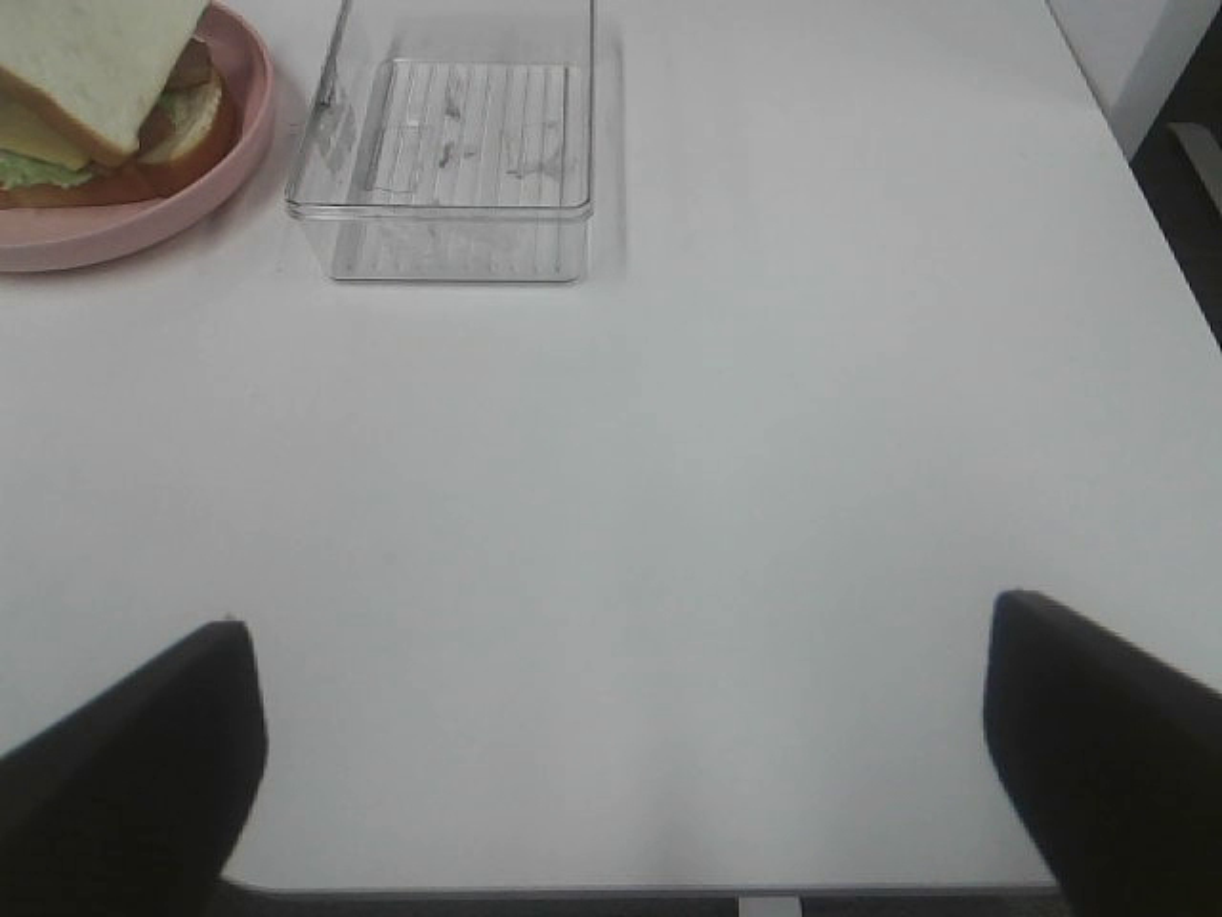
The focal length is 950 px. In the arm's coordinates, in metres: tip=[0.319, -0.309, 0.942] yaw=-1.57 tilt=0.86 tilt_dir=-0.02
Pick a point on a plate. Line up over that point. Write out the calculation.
Plate: pixel (58, 237)
Where the gripper would land: (585, 841)
Gap right in the picture: about -0.233 m
Gap up in the picture: about 0.247 m
Picture right, in the arm's axes = (cos(yaw), sin(yaw)) = (cos(-1.57), sin(-1.57)) = (0.001, -1.000)
Picture up, in the arm's axes = (-sin(yaw), cos(yaw)) = (1.000, 0.001)
Move = gap right * picture right + gap up * picture up = -0.233 * (0.001, -1.000) + 0.247 * (1.000, 0.001) = (0.247, 0.233) m
New position = tip + move = (0.319, -0.309) + (0.247, 0.233) = (0.566, -0.076) m
Distance to move = sqrt(0.247^2 + 0.233^2) = 0.340 m
Lined up already (within 0.02 m)? 0.340 >= 0.02, so no
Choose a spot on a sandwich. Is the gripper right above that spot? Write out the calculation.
Sandwich: pixel (117, 106)
Where the gripper would land: (585, 841)
Gap right in the picture: about -0.219 m
Gap up in the picture: about 0.317 m
Picture right, in the arm's axes = (cos(yaw), sin(yaw)) = (cos(-1.57), sin(-1.57)) = (0.001, -1.000)
Picture up, in the arm's axes = (-sin(yaw), cos(yaw)) = (1.000, 0.001)
Move = gap right * picture right + gap up * picture up = -0.219 * (0.001, -1.000) + 0.317 * (1.000, 0.001) = (0.317, 0.219) m
New position = tip + move = (0.319, -0.309) + (0.317, 0.219) = (0.636, -0.090) m
Distance to move = sqrt(0.317^2 + 0.219^2) = 0.385 m
Lined up (within 0.02 m)? 0.385 >= 0.02, so no
